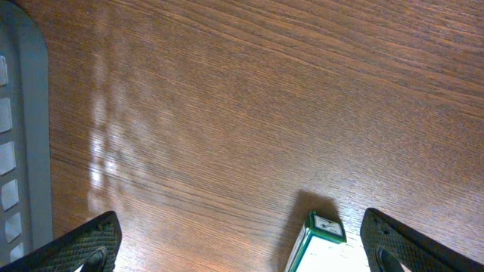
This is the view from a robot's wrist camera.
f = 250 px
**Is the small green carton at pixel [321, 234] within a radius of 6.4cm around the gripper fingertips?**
No

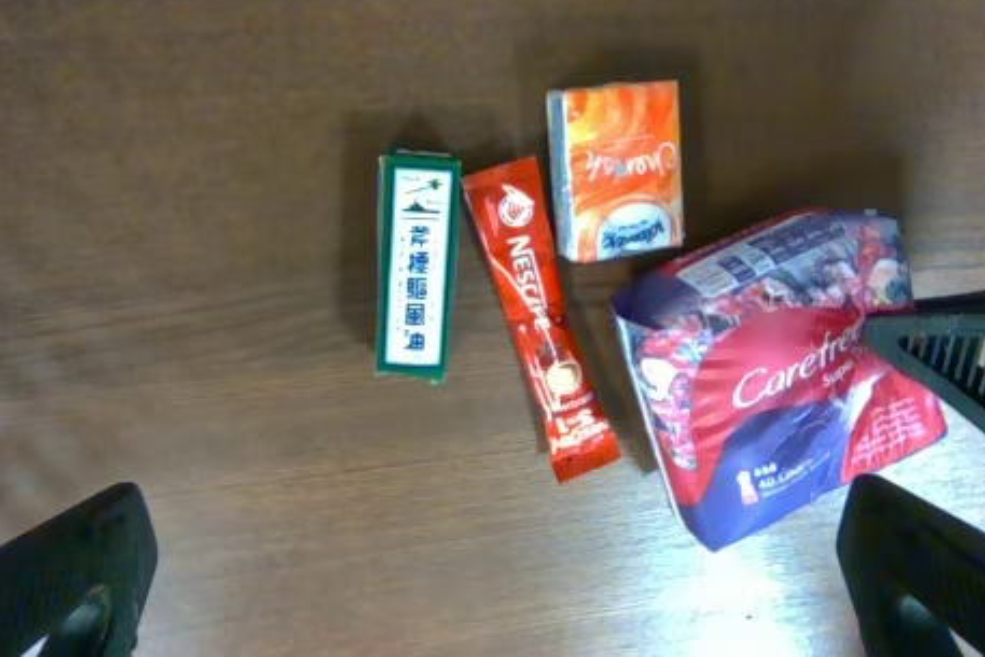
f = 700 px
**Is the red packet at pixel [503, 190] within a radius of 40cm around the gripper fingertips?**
Yes

